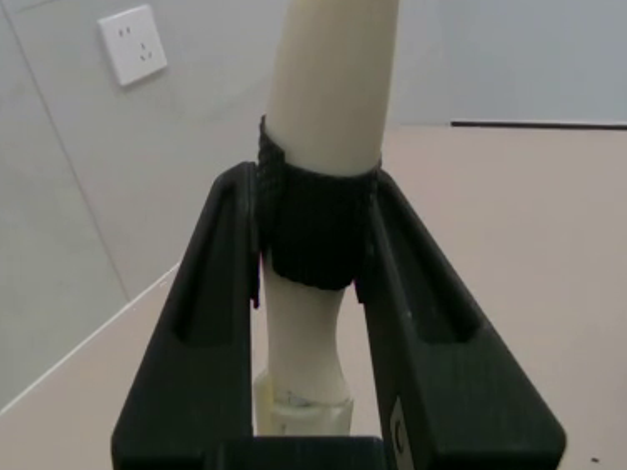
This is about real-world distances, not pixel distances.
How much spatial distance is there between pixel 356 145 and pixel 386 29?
0.062 feet

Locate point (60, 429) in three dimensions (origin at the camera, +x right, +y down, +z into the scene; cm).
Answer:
(-27.5, 21.1, 57.5)

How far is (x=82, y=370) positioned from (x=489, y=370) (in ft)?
2.240

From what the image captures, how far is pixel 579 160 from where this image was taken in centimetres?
96.7

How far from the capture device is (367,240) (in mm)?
100

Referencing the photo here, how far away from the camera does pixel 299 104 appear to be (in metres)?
0.087

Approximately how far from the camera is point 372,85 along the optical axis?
87mm

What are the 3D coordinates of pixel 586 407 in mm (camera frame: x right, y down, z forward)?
(239, 152, 510)

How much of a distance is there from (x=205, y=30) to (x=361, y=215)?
824 millimetres

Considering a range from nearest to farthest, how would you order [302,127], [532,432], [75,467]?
1. [532,432]
2. [302,127]
3. [75,467]

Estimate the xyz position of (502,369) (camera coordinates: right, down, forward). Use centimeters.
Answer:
(2.4, 1.7, 7.3)

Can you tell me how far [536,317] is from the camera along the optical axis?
0.628 meters

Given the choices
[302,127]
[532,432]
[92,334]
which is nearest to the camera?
[532,432]

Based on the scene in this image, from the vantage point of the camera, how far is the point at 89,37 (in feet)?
2.155

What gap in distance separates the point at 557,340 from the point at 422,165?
509 millimetres

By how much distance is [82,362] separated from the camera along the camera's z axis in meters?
0.673

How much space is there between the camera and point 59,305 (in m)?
0.649

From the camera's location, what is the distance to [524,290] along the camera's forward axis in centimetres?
67.3

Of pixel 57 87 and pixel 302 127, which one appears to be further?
pixel 57 87

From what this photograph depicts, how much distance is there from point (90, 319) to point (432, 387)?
0.700 metres

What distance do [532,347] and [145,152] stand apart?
0.541m

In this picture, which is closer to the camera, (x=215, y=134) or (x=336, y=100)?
(x=336, y=100)
